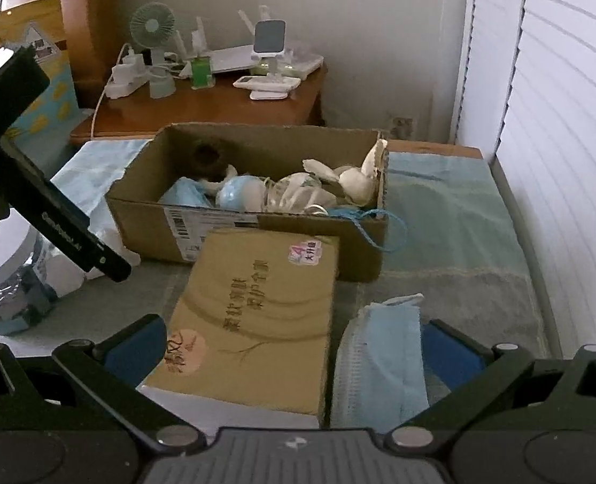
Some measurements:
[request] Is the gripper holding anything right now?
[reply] No, the gripper doesn't appear to be holding anything.
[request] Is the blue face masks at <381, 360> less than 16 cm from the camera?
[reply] no
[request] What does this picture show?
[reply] A gripper reaches over a cloth-covered surface with cardboard packaging, pale blue face masks and an open box of small items, with a wooden table behind.
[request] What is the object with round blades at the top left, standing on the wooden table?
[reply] A small fan
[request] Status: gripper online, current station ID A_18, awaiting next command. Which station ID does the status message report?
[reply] The reported station ID is A_18.
